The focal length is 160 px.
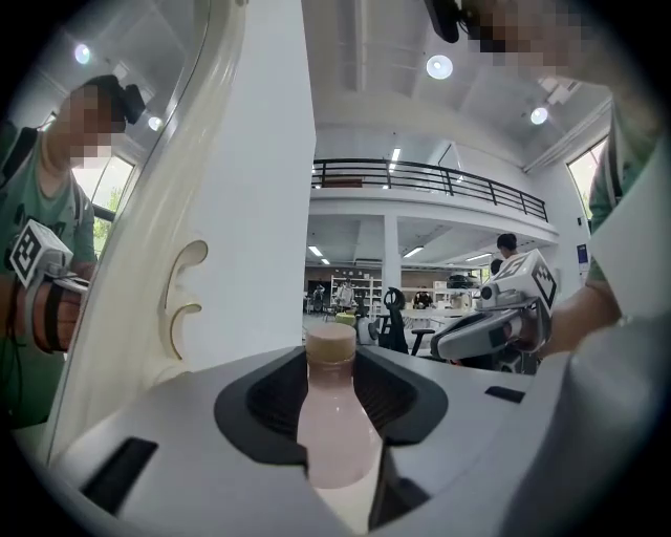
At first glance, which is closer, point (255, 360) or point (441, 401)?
point (441, 401)

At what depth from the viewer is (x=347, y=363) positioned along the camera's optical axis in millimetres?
94

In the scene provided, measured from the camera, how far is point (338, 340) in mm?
90

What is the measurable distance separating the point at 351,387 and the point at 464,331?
0.122 meters

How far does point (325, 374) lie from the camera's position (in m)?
0.093

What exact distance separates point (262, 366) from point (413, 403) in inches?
2.83

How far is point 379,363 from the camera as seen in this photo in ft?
0.253

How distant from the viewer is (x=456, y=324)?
0.482 ft

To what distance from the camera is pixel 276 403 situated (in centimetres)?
6.6

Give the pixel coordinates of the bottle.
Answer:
[337,414]

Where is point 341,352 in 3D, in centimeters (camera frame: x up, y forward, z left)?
(-5.1, 9.1, -0.5)

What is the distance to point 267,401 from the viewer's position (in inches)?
2.38

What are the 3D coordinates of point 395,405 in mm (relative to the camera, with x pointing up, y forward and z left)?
(-65, 60, -30)

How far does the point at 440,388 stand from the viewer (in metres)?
0.048

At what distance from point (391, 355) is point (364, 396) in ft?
0.112
